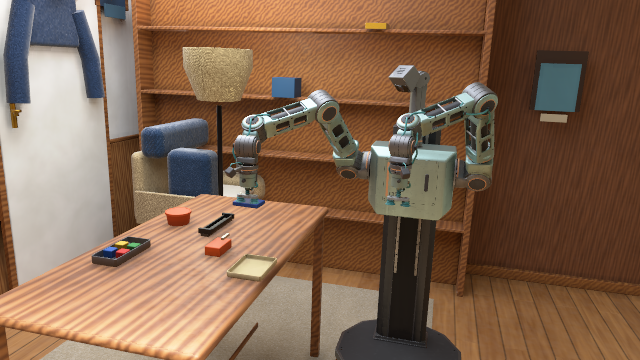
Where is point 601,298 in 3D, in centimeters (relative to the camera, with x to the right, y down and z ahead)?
(193.0, 81.2, 324.6)

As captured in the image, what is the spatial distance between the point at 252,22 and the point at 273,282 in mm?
1827

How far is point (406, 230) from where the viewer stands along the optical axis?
2.065 metres

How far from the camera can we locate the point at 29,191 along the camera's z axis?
9.591 ft

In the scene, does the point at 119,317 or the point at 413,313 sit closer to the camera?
the point at 119,317

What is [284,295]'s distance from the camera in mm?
3123

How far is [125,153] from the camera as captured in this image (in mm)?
3860

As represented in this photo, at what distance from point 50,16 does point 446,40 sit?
8.090ft

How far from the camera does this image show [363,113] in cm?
326.5

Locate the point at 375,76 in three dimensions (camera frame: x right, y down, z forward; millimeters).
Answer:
(374, -697, 3190)

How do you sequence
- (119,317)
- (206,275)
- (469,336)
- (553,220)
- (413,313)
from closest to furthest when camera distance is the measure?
1. (119,317)
2. (206,275)
3. (413,313)
4. (469,336)
5. (553,220)

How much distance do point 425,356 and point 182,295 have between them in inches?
47.14

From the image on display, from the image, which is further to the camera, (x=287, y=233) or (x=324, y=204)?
(x=324, y=204)

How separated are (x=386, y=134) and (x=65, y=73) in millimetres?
2171

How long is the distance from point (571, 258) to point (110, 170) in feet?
11.382

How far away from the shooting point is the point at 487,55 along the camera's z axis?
2830mm

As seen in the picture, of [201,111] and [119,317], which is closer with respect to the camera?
[119,317]

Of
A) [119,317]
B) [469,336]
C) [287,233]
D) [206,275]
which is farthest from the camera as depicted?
[469,336]

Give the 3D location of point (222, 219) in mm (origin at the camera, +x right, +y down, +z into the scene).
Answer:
(-422, 171, 2051)

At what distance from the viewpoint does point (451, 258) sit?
3332 mm

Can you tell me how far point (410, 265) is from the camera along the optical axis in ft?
6.876

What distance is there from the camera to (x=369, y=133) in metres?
3.285

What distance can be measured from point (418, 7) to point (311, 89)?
0.883 meters
